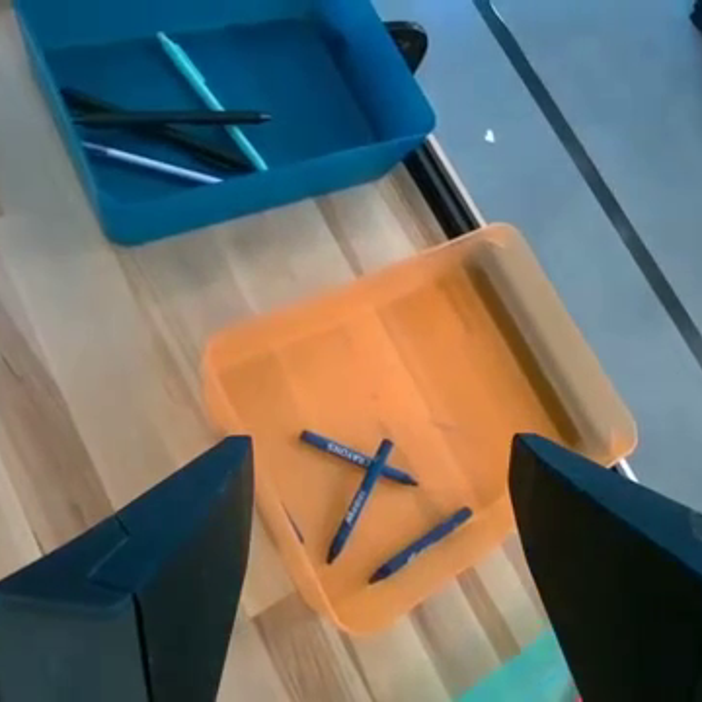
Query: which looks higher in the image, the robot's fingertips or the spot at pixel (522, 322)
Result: The spot at pixel (522, 322)
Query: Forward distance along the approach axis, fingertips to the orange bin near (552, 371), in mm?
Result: 354mm
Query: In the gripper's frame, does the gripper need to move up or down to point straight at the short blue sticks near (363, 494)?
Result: Down
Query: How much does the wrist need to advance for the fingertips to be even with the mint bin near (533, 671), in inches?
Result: 8.9in
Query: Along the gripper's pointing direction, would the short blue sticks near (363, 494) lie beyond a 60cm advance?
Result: No
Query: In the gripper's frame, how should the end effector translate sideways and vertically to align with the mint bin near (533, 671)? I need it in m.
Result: 0.126m right, 0.297m down
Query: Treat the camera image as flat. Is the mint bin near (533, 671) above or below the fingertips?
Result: Below
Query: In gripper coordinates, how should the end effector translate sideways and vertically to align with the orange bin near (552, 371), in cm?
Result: 15.9cm right, 13.0cm down
